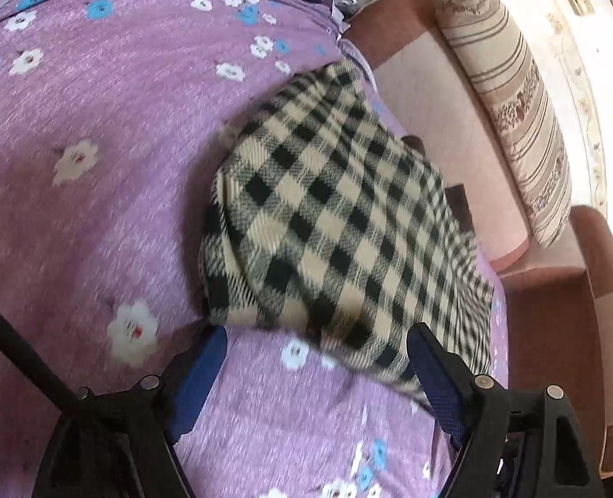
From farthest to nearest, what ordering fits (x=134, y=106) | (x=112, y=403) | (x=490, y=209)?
1. (x=490, y=209)
2. (x=134, y=106)
3. (x=112, y=403)

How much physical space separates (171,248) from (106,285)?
0.035m

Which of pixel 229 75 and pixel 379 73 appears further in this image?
pixel 379 73

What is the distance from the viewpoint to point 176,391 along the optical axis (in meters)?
0.067

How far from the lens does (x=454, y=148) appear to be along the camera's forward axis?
476 mm

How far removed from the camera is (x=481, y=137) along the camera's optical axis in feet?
1.466

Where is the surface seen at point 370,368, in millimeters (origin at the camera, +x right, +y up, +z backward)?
(37, -69, -144)

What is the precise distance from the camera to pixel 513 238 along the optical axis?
0.605m

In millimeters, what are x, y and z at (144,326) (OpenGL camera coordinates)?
(-66, -31, -93)

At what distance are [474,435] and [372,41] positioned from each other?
1.762 feet

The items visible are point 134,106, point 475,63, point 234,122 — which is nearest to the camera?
point 134,106

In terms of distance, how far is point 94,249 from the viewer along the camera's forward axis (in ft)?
0.278

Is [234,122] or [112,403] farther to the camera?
[234,122]

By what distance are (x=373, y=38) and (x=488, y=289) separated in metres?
0.502

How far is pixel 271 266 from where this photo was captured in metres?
0.119

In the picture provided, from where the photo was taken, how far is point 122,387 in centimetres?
7.8

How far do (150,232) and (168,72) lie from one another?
0.107 m

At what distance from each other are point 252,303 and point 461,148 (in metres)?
0.546

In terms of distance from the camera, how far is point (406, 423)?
19.6cm

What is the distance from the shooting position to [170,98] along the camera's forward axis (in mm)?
126

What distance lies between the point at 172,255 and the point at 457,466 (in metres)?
0.127

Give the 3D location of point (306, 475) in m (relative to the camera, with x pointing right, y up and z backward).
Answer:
(-0.002, -0.128, -0.115)

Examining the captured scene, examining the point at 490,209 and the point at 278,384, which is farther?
the point at 490,209
